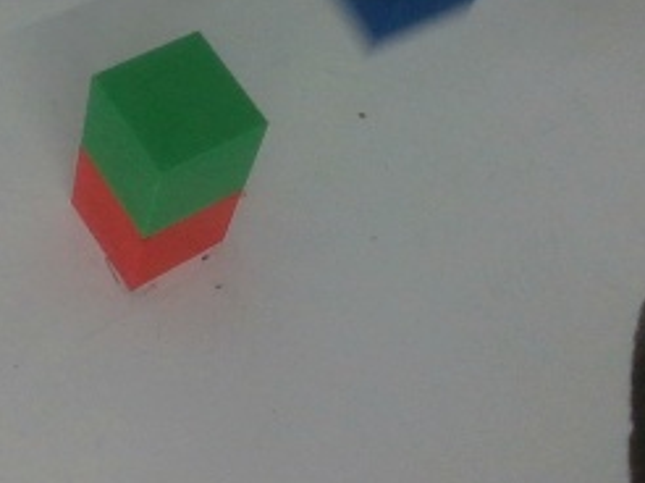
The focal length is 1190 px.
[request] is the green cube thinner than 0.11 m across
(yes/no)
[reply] yes
